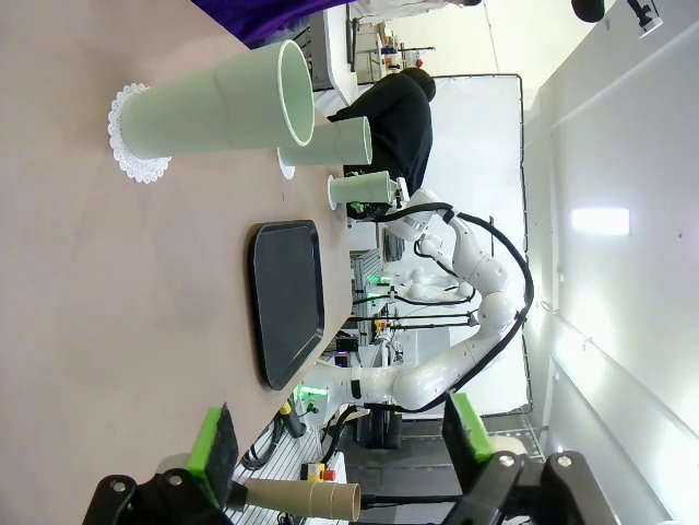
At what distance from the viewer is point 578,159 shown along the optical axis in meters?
3.050

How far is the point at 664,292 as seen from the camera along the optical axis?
1891mm

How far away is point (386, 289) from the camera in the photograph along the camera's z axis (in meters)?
2.643

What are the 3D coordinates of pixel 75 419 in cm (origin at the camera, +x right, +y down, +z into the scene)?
(-20.0, 11.2, 23.2)

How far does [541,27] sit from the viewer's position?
3.774 meters

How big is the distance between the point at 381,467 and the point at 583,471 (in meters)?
4.525

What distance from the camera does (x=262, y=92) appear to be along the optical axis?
25.2cm

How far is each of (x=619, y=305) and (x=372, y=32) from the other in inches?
137.83

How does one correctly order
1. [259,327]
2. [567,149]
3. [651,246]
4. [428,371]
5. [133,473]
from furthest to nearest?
[567,149] > [651,246] > [428,371] > [259,327] > [133,473]

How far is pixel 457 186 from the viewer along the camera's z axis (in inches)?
141.12

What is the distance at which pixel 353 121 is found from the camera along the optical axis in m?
0.684

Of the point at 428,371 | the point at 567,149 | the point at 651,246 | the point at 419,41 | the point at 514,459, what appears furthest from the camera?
the point at 419,41

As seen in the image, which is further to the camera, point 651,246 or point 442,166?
point 442,166

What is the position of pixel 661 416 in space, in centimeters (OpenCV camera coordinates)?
(199.9, 92.5, 179.3)

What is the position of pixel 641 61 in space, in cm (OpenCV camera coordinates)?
(190.9, -132.9, 176.3)

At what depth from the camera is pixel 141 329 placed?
322 millimetres

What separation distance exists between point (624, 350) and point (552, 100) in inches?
100.96

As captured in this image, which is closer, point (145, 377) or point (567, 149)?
point (145, 377)

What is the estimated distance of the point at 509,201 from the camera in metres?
3.579

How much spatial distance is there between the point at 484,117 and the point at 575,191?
1104mm

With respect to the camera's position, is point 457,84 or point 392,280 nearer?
point 392,280

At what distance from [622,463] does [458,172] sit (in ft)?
9.516

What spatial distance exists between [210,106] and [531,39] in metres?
5.060
